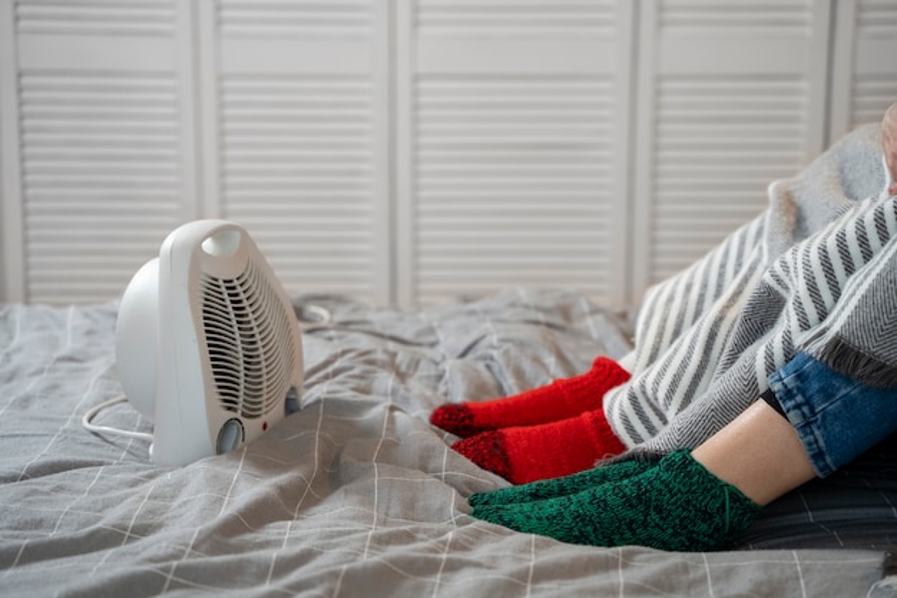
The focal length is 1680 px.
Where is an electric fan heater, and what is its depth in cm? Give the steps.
Location: (208, 343)
Endpoints: (208, 220), (208, 455)
Apparent size = 455 − 220 = 235 px
True size ≈ 21.8 cm
Distance = focal length × true size / apparent size = 1680 × 21.8 / 235 = 155.8 cm
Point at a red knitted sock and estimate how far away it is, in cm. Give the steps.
Location: (533, 403)
Endpoints: (434, 425), (628, 377)
Apparent size = √((628 − 434)² + (425 − 377)²) = 200 px
True size ≈ 20.4 cm
Distance = focal length × true size / apparent size = 1680 × 20.4 / 200 = 171.4 cm
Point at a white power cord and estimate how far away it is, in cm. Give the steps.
Location: (108, 428)
Endpoints: (85, 413), (152, 438)
Apparent size = √((152 − 85)² + (438 − 413)²) = 72 px
True size ≈ 7.0 cm
Distance = focal length × true size / apparent size = 1680 × 7.0 / 72 = 163.3 cm
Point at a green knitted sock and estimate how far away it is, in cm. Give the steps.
Location: (639, 511)
Endpoints: (476, 516), (757, 505)
Apparent size = √((757 − 476)² + (516 − 505)²) = 281 px
True size ≈ 23.1 cm
Distance = focal length × true size / apparent size = 1680 × 23.1 / 281 = 138.1 cm
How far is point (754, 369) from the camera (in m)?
1.457
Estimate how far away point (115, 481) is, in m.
1.470
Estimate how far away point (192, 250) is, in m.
1.526
